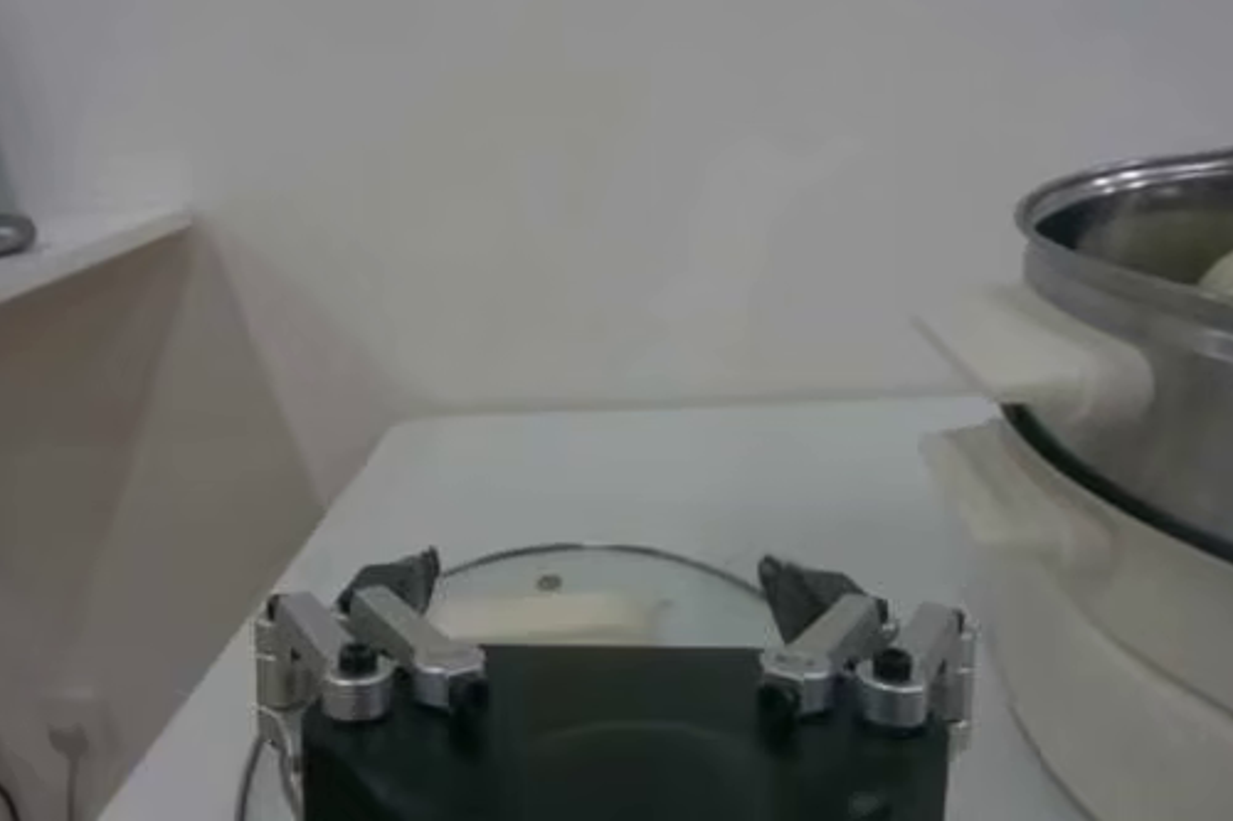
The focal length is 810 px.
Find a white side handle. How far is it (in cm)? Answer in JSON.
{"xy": [1036, 358], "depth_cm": 24.5}
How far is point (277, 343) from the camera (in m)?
0.735
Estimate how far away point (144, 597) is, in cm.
87.0
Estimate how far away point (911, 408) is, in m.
0.625
